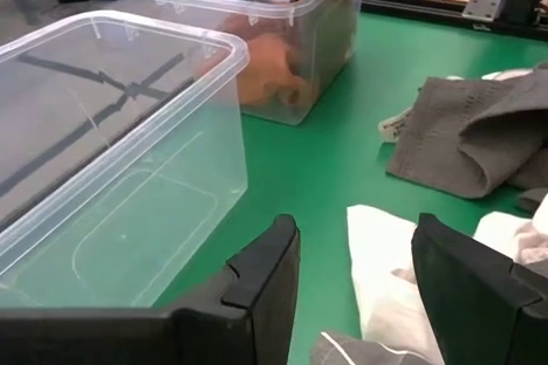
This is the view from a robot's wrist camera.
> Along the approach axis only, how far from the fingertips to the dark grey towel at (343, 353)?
~6.4 cm.
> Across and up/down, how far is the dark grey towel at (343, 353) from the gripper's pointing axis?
Right by 0.3 cm / down by 11.2 cm.
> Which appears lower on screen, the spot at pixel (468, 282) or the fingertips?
The spot at pixel (468, 282).
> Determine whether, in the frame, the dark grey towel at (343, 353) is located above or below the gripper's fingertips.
Below.
